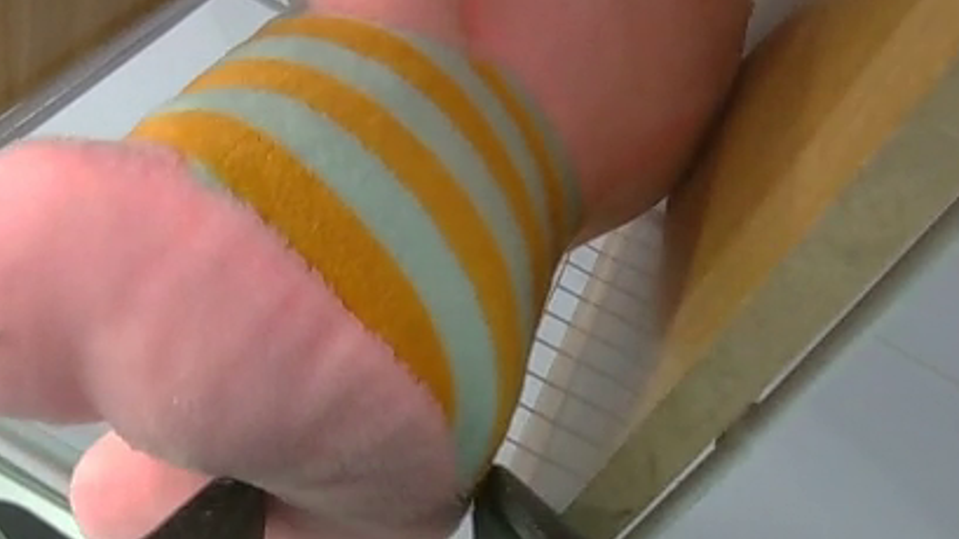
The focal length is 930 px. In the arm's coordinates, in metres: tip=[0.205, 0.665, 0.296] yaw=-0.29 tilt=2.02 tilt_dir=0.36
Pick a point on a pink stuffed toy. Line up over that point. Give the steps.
Pink stuffed toy: at (381, 193)
Going straight down, the gripper lands at: (366, 481)
Gap right in the picture ≈ 0.033 m
Gap up in the picture ≈ -0.034 m (measured in the arm's xy plane; from this camera angle, the point appears above the landing spot)
Picture right, in the arm's axes = (cos(yaw), sin(yaw)) = (cos(-0.29), sin(-0.29)) = (0.958, -0.286)
Picture up, in the arm's axes = (-sin(yaw), cos(yaw)) = (0.286, 0.958)
Move = gap right × picture right + gap up × picture up = 0.033 × (0.958, -0.286) + (-0.034) × (0.286, 0.958) = (0.022, -0.042) m
Goal = tip + move = (0.205, 0.665) + (0.022, -0.042) = (0.227, 0.623) m
Length of the move = √(0.022² + (-0.042)²) = 0.047 m
Already lined up (within 0.02 m)? 0.047 ≥ 0.02, so no
